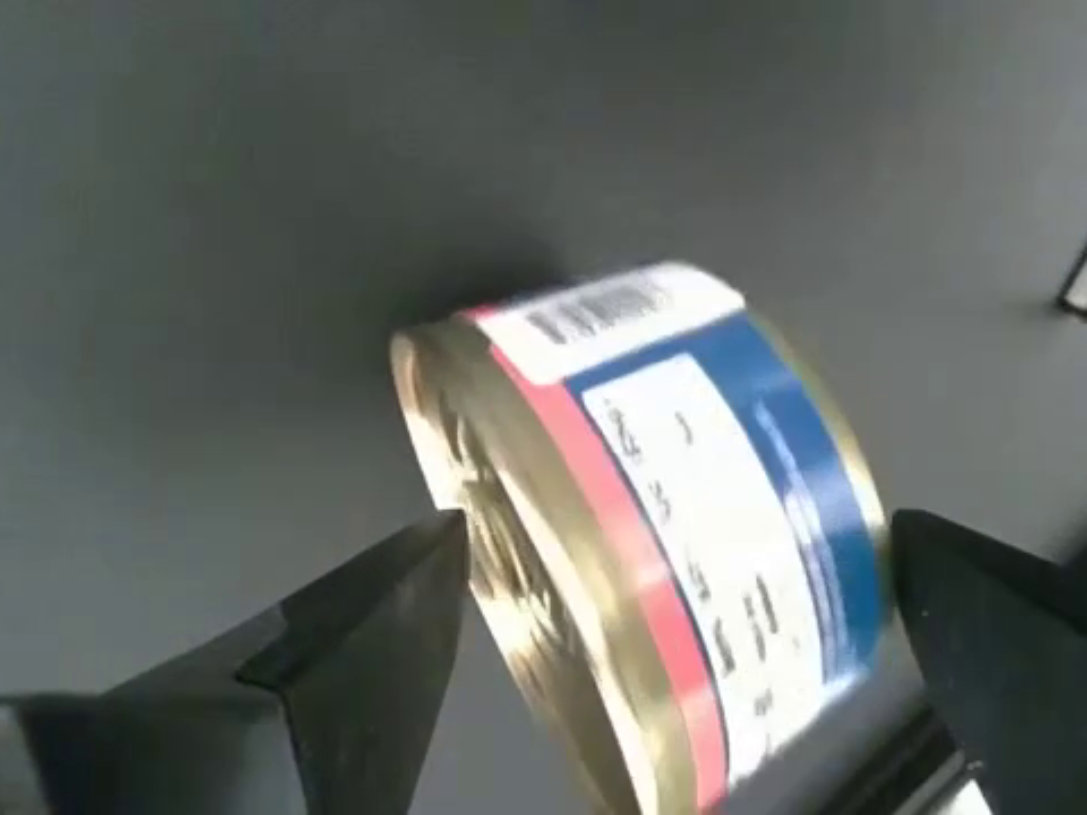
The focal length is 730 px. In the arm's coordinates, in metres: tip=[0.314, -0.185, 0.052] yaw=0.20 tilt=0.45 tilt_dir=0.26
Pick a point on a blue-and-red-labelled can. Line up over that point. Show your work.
Blue-and-red-labelled can: at (635, 440)
Going straight down, the gripper lands at: (675, 536)
Offset right in the picture ≈ -0.015 m
Offset up in the picture ≈ 0.022 m
Picture right, in the arm's axes = (cos(yaw), sin(yaw)) = (cos(0.20), sin(0.20)) = (0.980, 0.199)
Picture up, in the arm's axes = (-sin(yaw), cos(yaw)) = (-0.199, 0.980)
Move = offset right × picture right + offset up × picture up = -0.015 × (0.980, 0.199) + 0.022 × (-0.199, 0.980) = (-0.019, 0.019) m
Goal = tip + move = (0.314, -0.185) + (-0.019, 0.019) = (0.295, -0.166) m
Length of the move = √((-0.019)² + 0.019²) = 0.027 m
Lined up before the move (within 0.02 m)? 0.027 ≥ 0.02, so no
